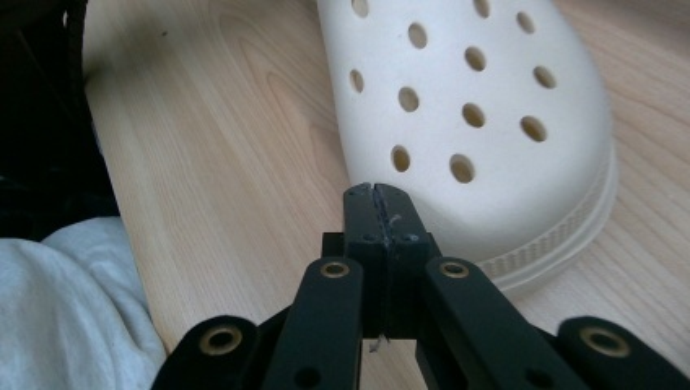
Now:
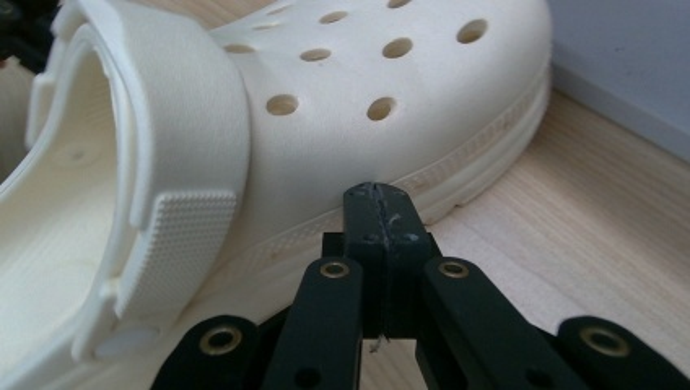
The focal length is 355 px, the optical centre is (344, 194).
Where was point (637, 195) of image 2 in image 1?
out of view
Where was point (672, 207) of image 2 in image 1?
out of view
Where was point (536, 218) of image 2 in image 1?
[639, 65]
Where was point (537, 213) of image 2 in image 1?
[641, 61]
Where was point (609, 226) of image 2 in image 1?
out of view
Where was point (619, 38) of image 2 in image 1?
out of view
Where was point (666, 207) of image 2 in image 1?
out of view
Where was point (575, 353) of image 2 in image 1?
on the gripper
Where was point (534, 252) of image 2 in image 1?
[638, 87]
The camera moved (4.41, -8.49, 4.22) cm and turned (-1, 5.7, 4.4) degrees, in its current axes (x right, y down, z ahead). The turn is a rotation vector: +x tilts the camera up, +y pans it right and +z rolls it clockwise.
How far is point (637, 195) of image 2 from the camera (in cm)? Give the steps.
Match in image 1: out of view, so can't triangulate
Depth ≈ 13.4 cm
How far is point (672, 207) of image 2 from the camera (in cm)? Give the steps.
Match in image 1: out of view, so can't triangulate
Depth ≈ 13.0 cm
